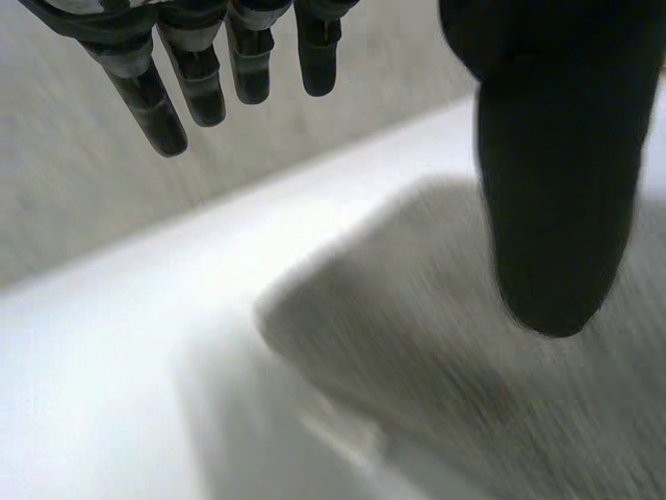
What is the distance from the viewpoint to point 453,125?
75.7 cm

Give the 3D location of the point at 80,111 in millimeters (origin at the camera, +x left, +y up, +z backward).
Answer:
(345, 193, -551)

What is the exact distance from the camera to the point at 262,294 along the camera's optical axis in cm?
40.3

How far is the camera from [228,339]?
356 mm

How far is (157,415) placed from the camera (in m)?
0.296

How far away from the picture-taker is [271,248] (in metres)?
0.483

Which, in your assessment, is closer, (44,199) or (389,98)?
(44,199)

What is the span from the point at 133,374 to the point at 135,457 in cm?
8.6

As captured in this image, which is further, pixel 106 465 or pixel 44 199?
pixel 44 199

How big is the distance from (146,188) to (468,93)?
685 mm

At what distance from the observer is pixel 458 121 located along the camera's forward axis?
0.776 meters

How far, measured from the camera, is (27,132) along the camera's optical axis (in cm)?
52.9

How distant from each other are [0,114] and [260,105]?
13.60 inches

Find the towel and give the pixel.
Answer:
[468,366]

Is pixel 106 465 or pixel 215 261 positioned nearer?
pixel 106 465

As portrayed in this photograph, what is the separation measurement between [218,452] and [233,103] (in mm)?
534

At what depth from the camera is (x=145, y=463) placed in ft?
0.871

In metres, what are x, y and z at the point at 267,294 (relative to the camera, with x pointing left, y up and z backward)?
(0.065, -0.040, -0.401)
